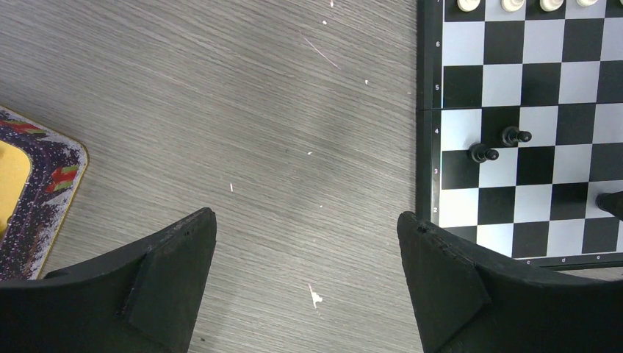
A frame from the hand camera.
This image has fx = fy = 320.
In the pointing direction, the distance still to close between the jaws and the board seen at (520, 69) is 14 centimeters.
The forward distance from the fingertips along the gripper's axis to the black pawn seen at (513, 136) is 10 centimeters.
To line the gripper up with the board seen at (520, 69), it needs to move 16 centimeters right.
Seen from the wrist camera, the black pawn seen at (513, 136) is offset from the fingertips by 16 centimeters right.
